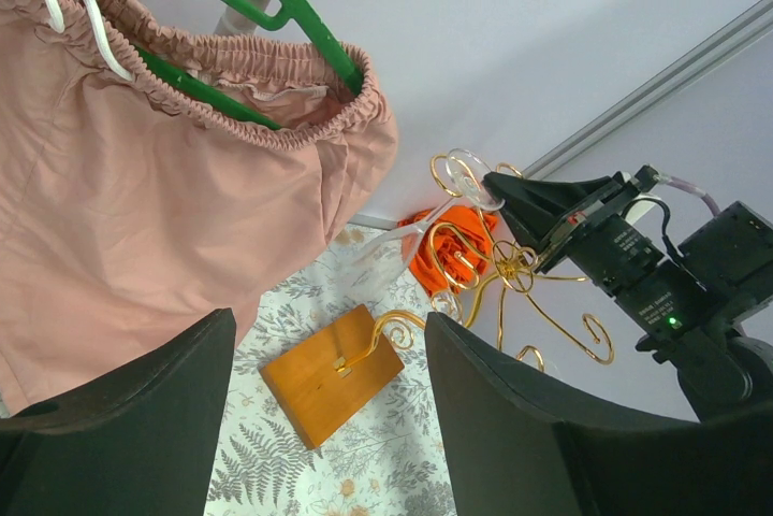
The straight-line distance between the gripper tips and the pink shorts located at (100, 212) is 25.9 cm.
